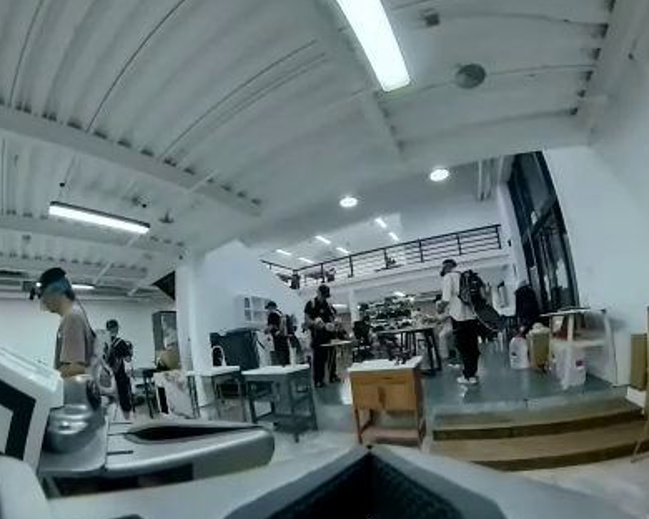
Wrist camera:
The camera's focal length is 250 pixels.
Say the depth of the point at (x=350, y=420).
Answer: 2.30 m.
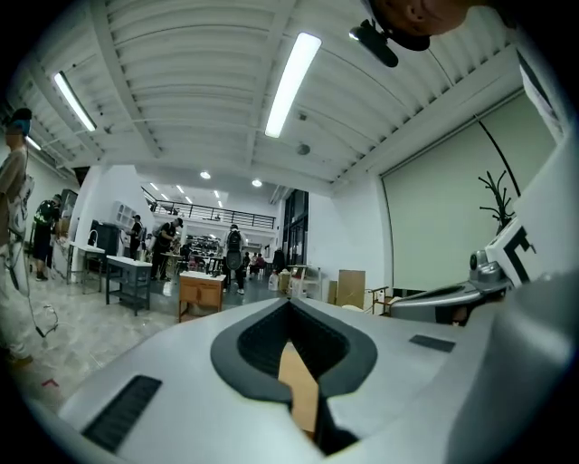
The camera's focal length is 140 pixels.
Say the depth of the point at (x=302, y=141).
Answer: 1.97 m.
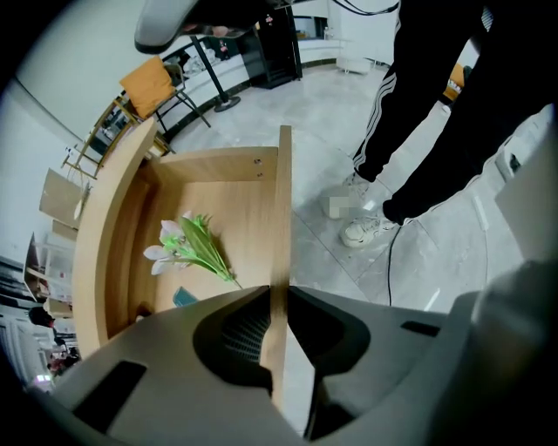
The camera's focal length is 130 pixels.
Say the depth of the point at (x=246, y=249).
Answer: 0.13 m.
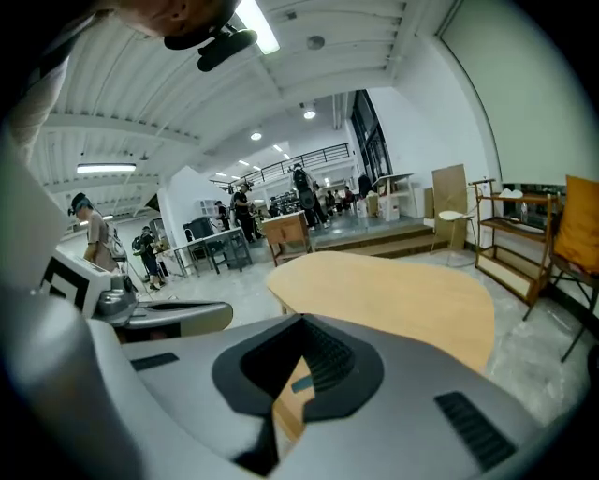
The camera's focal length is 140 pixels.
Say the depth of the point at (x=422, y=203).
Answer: 1.87 m.
